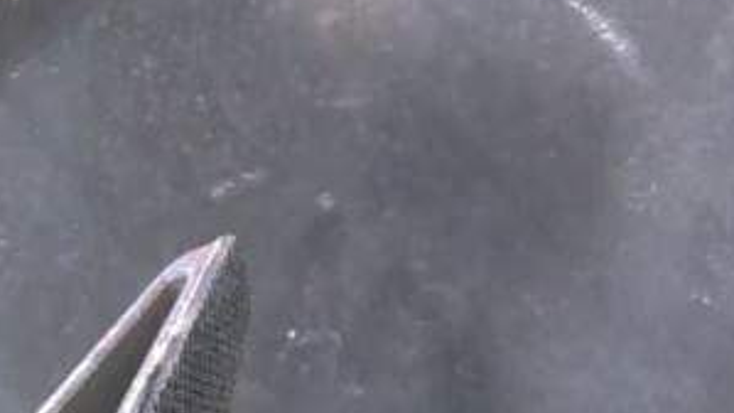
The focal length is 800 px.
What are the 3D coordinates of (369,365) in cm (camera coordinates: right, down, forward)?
(0.1, 4.0, 19.8)

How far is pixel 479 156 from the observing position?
0.213 metres

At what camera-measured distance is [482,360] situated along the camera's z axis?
7.85 inches

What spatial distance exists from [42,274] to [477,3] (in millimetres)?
132

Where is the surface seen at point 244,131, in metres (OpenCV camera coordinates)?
(-0.031, -0.019, 0.213)

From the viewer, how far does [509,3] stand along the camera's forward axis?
8.85 inches

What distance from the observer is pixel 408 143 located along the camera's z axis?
0.700 feet

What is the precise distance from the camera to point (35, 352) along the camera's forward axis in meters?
0.196

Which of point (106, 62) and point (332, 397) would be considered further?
point (106, 62)

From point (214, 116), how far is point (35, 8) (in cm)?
5.3

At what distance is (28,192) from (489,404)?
0.125m

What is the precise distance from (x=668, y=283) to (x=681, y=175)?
0.031 meters

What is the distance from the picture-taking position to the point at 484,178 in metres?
0.212

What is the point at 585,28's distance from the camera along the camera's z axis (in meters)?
0.224

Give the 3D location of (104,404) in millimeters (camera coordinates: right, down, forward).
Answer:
(-29, 22, 92)

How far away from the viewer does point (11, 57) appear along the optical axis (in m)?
0.216

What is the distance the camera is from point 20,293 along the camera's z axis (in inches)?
7.87

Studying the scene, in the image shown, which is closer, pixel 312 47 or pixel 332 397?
pixel 332 397

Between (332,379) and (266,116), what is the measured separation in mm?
70

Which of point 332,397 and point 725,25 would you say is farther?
point 725,25

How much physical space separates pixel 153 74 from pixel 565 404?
13.6 centimetres
